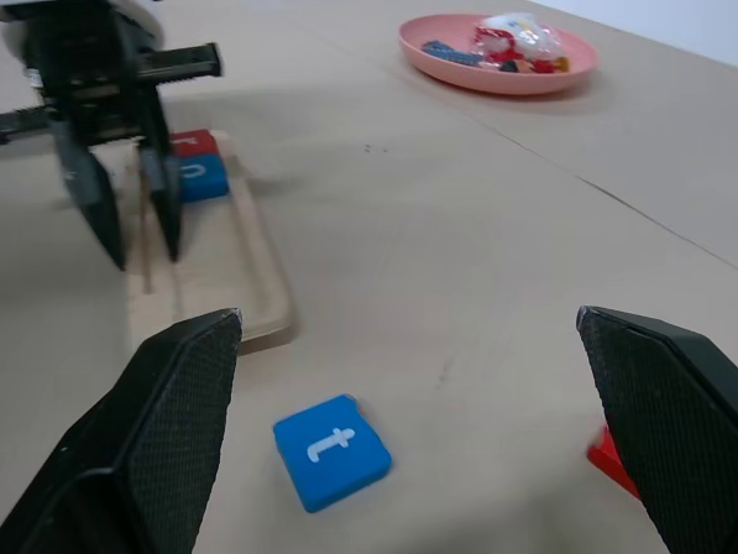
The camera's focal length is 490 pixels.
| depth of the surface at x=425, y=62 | 42.1 cm |
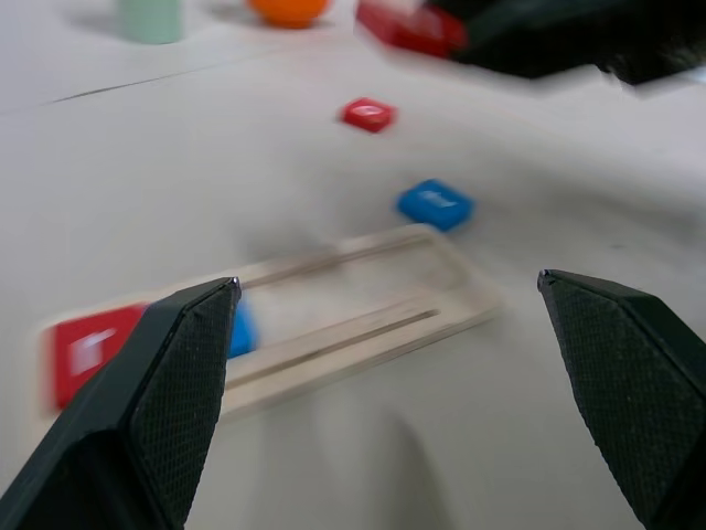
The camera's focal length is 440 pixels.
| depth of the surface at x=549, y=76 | 12.5 cm |
